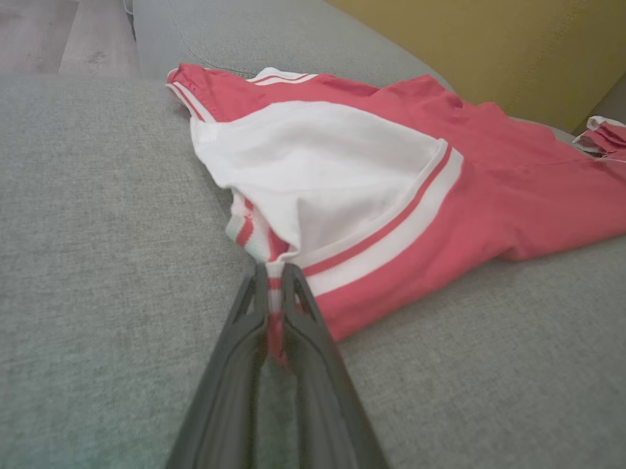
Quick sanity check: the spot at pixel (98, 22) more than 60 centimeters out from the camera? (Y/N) Y
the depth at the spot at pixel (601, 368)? Close to 14 centimeters.
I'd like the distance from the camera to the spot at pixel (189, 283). The depth is 11 centimeters.
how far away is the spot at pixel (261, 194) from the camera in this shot Looks like 12 centimeters.
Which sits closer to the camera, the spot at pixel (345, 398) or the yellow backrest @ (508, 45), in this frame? The spot at pixel (345, 398), I think.
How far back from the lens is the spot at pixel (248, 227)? It's roughly 12 centimeters from the lens.
